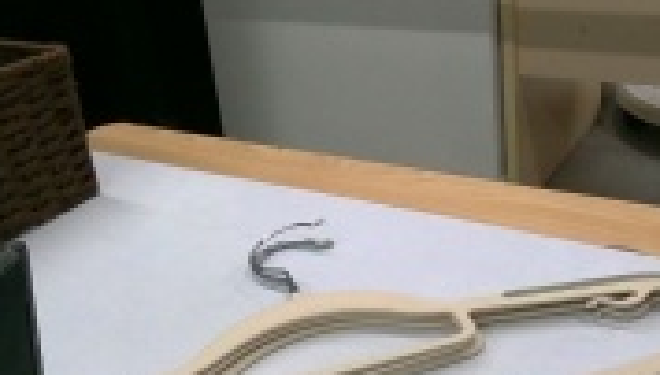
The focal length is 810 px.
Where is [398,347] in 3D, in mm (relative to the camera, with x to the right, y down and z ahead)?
(36, 83, 416)

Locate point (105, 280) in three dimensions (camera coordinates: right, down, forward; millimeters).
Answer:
(-143, 60, 515)

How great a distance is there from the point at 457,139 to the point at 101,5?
793 millimetres

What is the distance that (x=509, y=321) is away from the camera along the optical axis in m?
0.422

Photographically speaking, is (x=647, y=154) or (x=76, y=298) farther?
(x=647, y=154)

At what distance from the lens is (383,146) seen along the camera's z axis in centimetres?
184.2

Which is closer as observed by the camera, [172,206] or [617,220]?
[617,220]

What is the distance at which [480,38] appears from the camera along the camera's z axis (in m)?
1.599

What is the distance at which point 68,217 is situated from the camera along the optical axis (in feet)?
1.991

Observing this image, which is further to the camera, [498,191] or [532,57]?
[532,57]

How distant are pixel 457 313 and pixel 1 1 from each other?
4.532 ft

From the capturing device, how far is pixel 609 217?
54.2 centimetres

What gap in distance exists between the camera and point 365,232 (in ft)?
1.733

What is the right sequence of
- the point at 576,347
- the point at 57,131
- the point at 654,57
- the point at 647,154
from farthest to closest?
the point at 647,154 → the point at 654,57 → the point at 57,131 → the point at 576,347

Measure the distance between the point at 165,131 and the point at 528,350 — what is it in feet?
1.629

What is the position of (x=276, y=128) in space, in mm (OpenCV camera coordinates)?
(-130, -143, 1984)

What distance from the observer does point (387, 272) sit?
47.9 cm

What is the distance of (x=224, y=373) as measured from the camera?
0.413 metres

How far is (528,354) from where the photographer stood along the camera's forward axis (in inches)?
15.61

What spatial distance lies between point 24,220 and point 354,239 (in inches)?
9.68

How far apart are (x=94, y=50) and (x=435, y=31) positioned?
0.722 m

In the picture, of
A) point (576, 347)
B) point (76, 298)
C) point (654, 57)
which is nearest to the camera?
point (576, 347)

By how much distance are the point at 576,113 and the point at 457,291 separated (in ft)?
5.362
